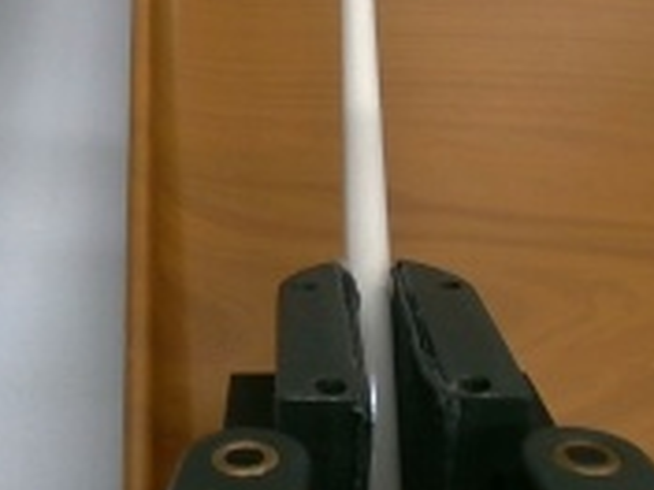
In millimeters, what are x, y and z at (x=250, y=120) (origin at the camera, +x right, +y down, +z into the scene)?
(-14, -23, 150)

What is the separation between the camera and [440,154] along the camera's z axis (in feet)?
0.519

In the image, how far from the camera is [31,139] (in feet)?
0.452

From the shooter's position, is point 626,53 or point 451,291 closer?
point 451,291

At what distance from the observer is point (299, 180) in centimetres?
14.4

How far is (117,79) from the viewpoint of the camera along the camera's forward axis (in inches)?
5.98

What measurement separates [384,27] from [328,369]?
4.55 inches

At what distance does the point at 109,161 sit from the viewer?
0.140 m

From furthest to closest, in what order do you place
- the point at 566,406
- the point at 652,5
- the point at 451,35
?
the point at 652,5
the point at 451,35
the point at 566,406

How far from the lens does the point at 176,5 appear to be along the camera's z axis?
6.45 inches

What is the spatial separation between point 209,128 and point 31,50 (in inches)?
1.49

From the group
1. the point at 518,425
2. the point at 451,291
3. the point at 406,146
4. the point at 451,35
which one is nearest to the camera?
the point at 518,425

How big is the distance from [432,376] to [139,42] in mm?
87

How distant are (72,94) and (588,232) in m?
0.100

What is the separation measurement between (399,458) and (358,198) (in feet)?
0.135

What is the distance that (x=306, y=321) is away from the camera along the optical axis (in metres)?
0.089

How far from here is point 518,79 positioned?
0.590 ft

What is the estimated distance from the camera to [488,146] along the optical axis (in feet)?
0.537

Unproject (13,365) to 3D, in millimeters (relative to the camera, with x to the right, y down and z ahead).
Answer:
(-45, 17, 112)

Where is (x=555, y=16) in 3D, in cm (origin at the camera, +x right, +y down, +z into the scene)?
(5.5, -5.5, 19.9)

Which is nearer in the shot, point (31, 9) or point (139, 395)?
point (139, 395)
